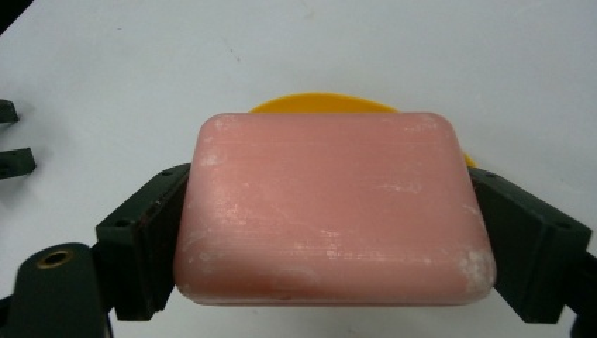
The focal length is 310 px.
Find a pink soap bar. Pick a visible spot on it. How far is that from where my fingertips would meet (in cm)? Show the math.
Where the fingertips would meet: at (321, 192), depth: about 11.2 cm
Pink soap bar: at (332, 220), depth: about 7.0 cm
Forward = object depth - fingertip depth = 7.0 - 11.2 = -4.2 cm
Right of the fingertips: about -0.1 cm
Down from the fingertips: about 0.3 cm
Distance = sqrt(forward^2 + right^2 + down^2) = sqrt((-4.2)^2 + (-0.1)^2 + 0.3^2) = 4.2 cm
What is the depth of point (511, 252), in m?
0.073
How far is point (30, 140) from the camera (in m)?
0.288
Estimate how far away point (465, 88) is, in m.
0.199
